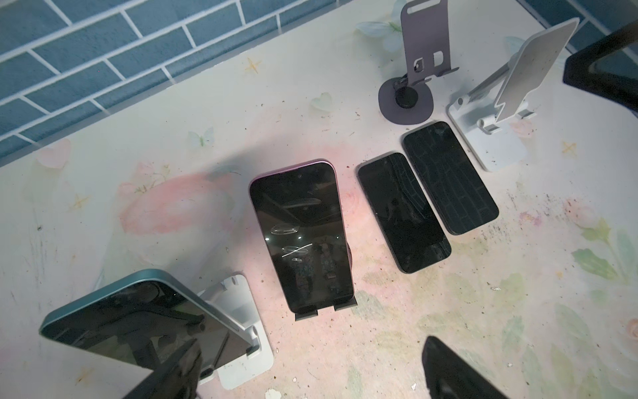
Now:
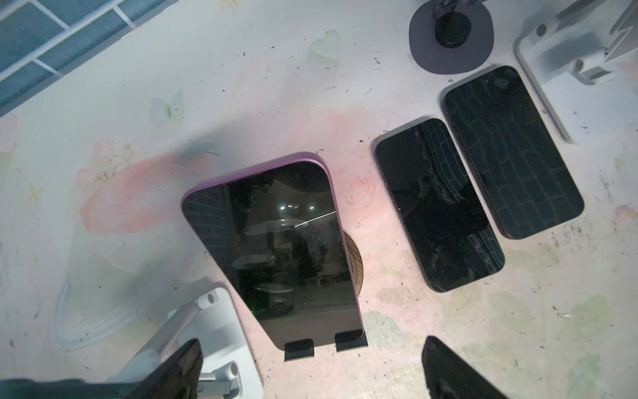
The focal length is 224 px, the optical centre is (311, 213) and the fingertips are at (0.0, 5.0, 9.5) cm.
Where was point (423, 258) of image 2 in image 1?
[395, 248]
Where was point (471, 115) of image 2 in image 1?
[420, 151]
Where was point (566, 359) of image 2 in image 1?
[500, 321]
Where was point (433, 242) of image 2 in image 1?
[401, 237]
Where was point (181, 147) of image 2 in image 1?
[210, 167]
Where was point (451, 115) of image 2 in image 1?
[409, 151]
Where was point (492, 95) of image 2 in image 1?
[434, 139]
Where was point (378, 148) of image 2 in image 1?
[360, 171]
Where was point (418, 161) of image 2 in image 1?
[388, 181]
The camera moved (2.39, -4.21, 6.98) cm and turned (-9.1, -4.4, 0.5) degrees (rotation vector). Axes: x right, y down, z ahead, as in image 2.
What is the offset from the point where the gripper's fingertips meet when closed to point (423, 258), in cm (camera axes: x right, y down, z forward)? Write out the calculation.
Same point in image 1: (395, 248)
Lens distortion: small
Without the rotation = (395, 248) rotated by (9.1, 4.4, -0.5) degrees = (414, 212)
Shift in y = 212 − 258 = -46 px
Pixels from centre = 212 − 213 = -1 px
Depth = (focal length × move down − pixels from centre × move ahead) / shift = (224 × (-4.21) − (-1) × 6.98) / (-46) = (-943.04 − (-6.98)) / (-46) = -936.06 / (-46) = 20.3 cm
Right of the camera ≈ 10.1 cm
Down from the camera ≈ 3.8 cm
Offset = (right, down, depth) − fingertips = (10.1, 3.8, 20.3) − (0.0, 5.0, 9.5) = (10.1, -1.2, 10.8) cm
Between the fingers? no
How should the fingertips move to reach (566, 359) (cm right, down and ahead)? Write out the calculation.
Same point in image 1: (500, 321)
Lens distortion: small
Without the rotation = (500, 321) rotated by (9.1, 4.4, -0.5) degrees = (519, 284)
Shift in y = 284 − 359 = -75 px
Pixels from centre = 284 − 213 = 71 px
Depth = (focal length × move down − pixels from centre × move ahead) / shift = (224 × (-4.21) − 71 × 6.98) / (-75) = (-943.04 − 495.58) / (-75) = -1438.62 / (-75) = 19.2 cm
Right of the camera ≈ 22.0 cm
Down from the camera ≈ 11.7 cm
Offset = (right, down, depth) − fingertips = (22.0, 11.7, 19.2) − (0.0, 5.0, 9.5) = (22.0, 6.7, 9.7) cm
Between the fingers? no
